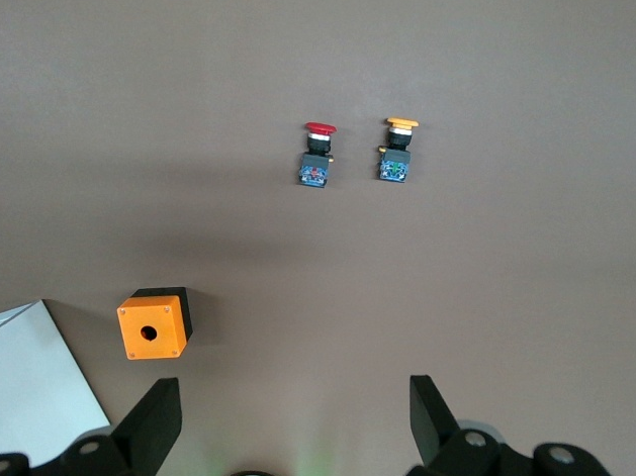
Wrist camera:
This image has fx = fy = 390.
<question>So how far away from us is pixel column 599, row 436 in this picture? I need it in inches. Just the number.</question>
<answer>25.3</answer>
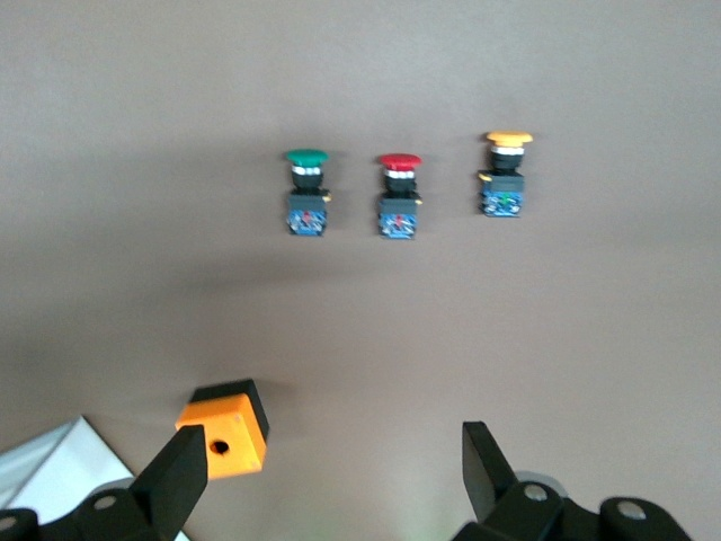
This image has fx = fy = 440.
<question>So how far away from us is pixel column 336, row 113 in this picture? I need it in inches. Just the number.</question>
<answer>15.9</answer>
